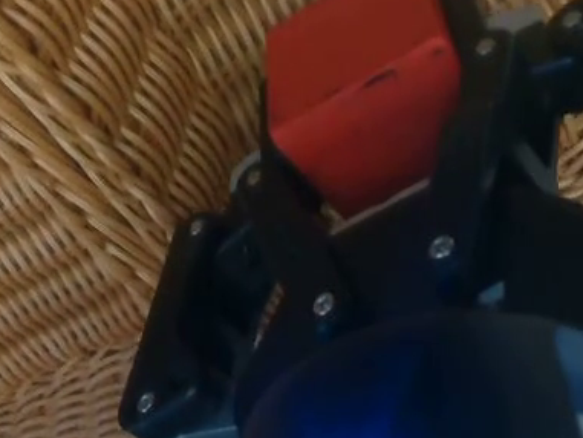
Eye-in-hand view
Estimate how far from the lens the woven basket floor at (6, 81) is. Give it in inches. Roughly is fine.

11 in.

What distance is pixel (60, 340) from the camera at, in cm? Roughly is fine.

41 cm.

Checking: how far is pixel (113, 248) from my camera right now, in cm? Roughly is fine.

31 cm.

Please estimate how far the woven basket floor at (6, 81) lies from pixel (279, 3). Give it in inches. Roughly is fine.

4 in.

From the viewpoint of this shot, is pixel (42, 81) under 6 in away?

Nope.

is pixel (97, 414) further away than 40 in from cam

Nope.

